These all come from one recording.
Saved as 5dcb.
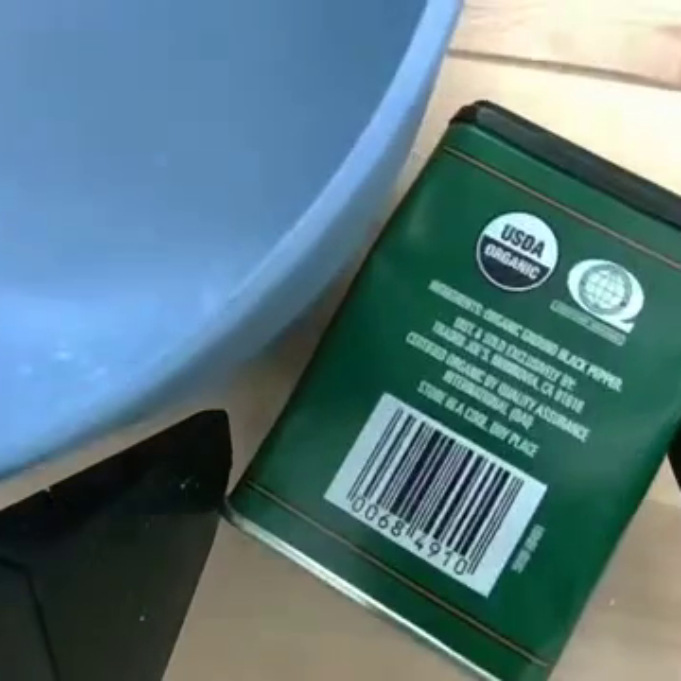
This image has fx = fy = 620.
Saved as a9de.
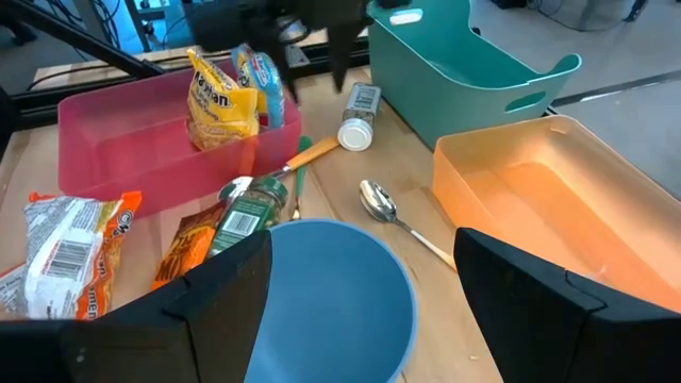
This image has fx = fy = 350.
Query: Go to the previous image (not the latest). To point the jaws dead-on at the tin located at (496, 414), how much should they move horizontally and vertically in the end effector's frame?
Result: right 3 mm; up 11 mm
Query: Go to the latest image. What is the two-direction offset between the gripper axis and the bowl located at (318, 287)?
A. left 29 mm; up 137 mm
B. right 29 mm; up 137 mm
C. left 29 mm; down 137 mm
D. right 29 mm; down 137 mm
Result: C.
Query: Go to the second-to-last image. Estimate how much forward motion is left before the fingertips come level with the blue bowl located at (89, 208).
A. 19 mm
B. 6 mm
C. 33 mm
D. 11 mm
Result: C.
